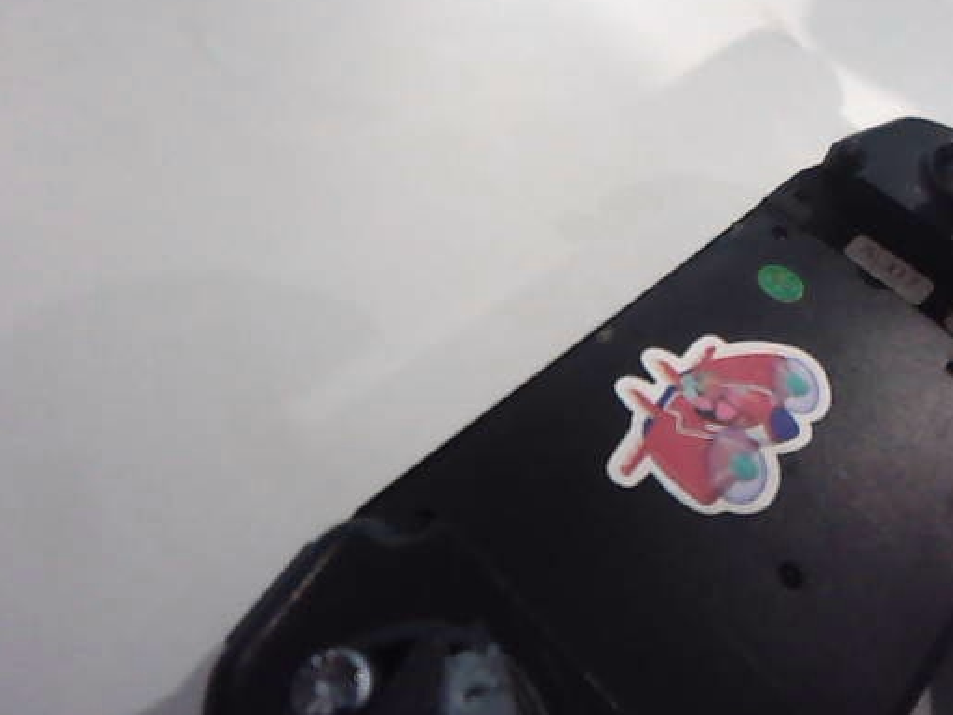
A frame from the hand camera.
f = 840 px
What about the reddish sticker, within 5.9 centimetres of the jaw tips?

no

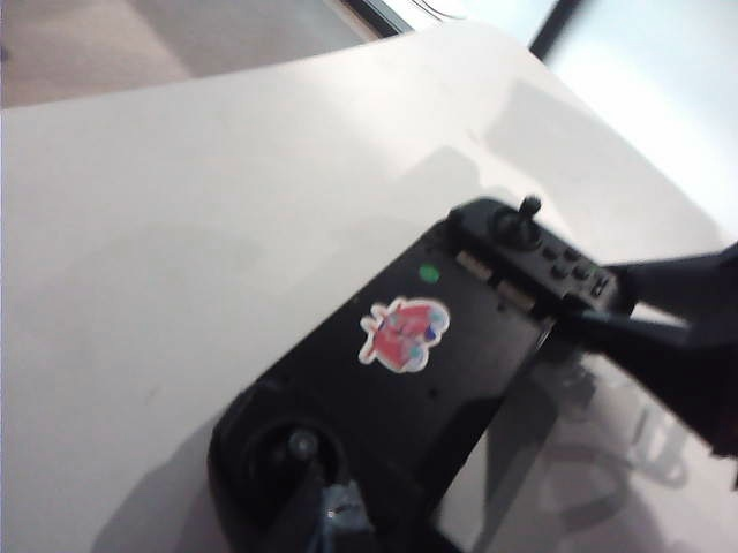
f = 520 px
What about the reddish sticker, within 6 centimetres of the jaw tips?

no

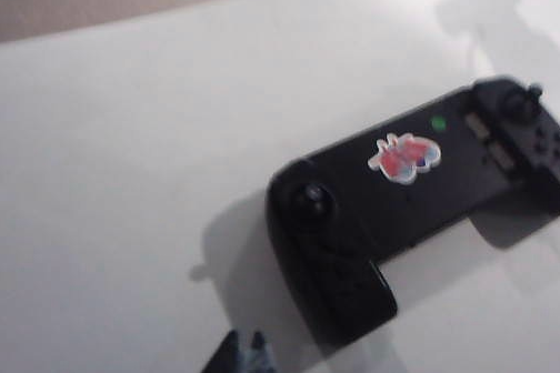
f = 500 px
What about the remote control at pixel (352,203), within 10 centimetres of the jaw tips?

no

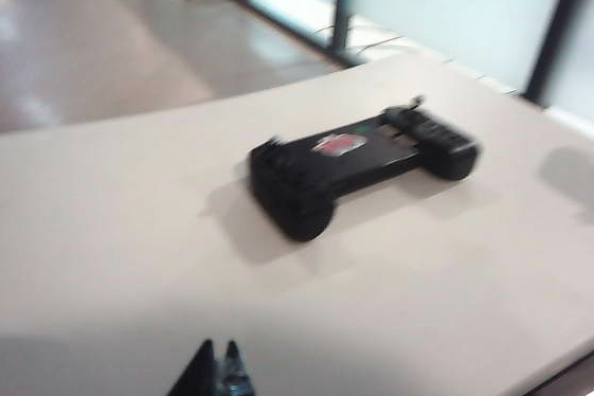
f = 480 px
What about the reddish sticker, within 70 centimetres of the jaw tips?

yes

